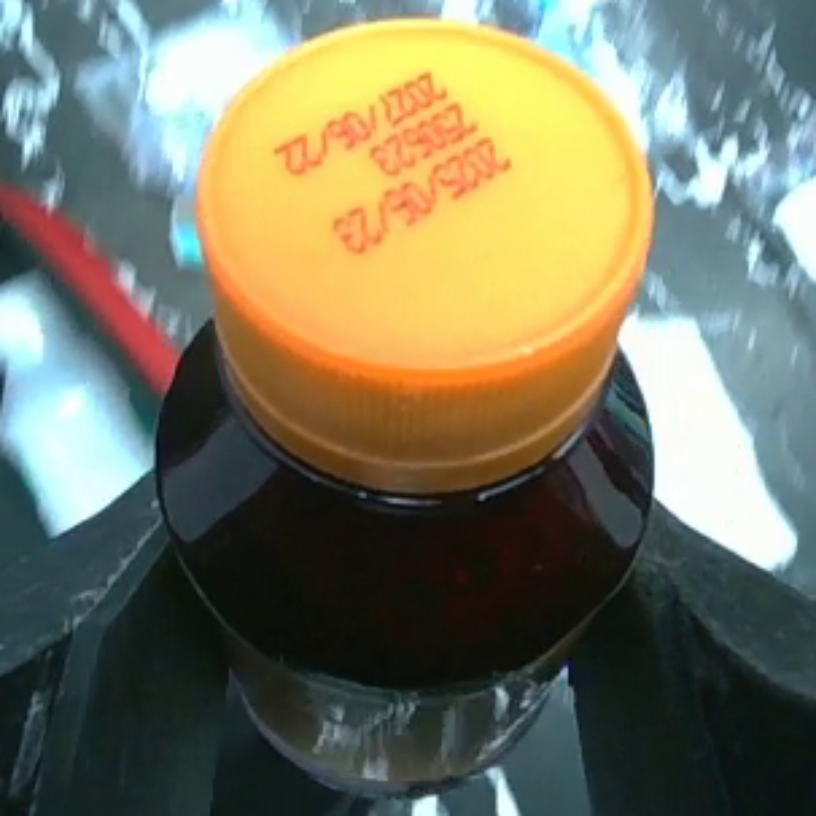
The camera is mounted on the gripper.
| required jaw opening for the orange cap (inches) | 1.0 |
| the orange cap depth value (inches) | 2.5 |
